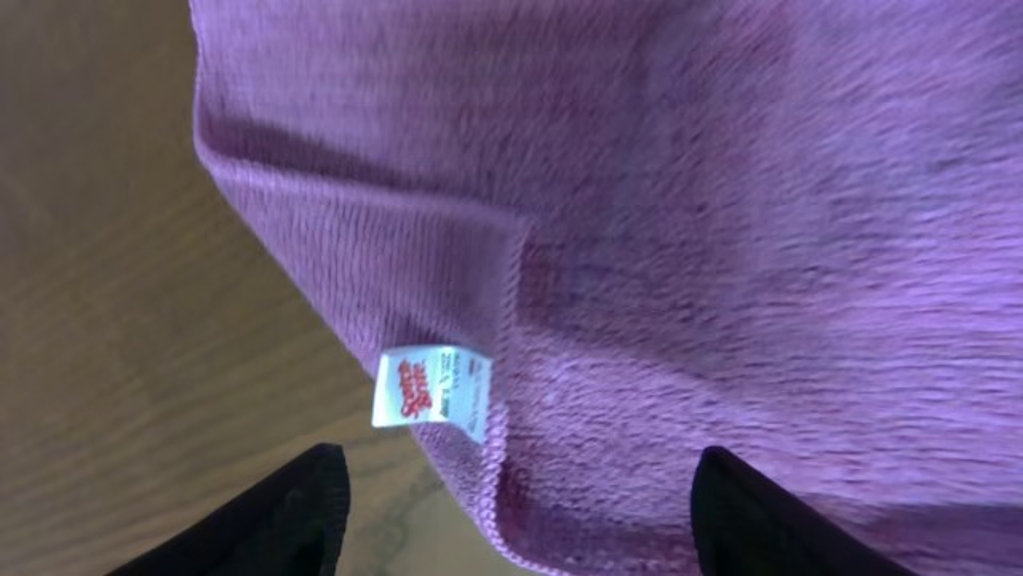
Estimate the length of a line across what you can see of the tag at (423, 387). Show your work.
True span: about 2.9 cm
Endpoints: (376, 380), (488, 397)
Apparent span = sqrt((488 - 376)^2 + (397 - 380)^2) = 113 px
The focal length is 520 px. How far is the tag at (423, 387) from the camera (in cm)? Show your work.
Distance from the camera = focal length * true span / apparent span = 520 * 2.9 / 113 = 13.3 cm
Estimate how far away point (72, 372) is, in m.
0.178
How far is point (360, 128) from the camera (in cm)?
13.9
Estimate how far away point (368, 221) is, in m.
0.133
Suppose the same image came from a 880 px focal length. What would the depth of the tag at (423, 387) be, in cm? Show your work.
Distance from the camera = focal length * true span / apparent span = 880 * 2.9 / 113 = 22.6 cm
